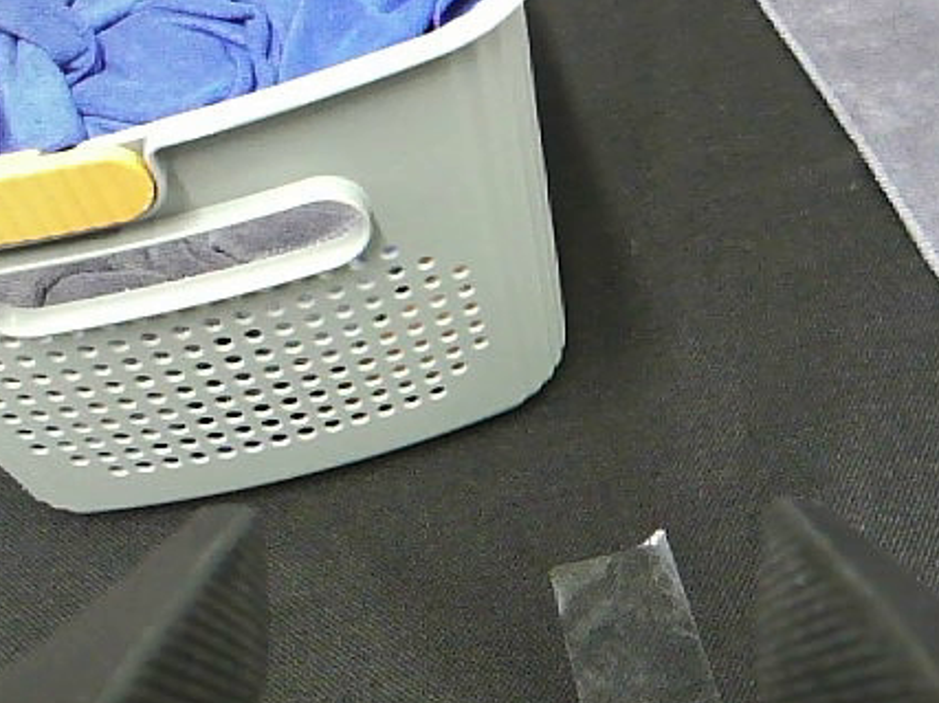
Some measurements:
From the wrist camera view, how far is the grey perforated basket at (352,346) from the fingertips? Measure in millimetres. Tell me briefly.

About 263 mm straight-line.

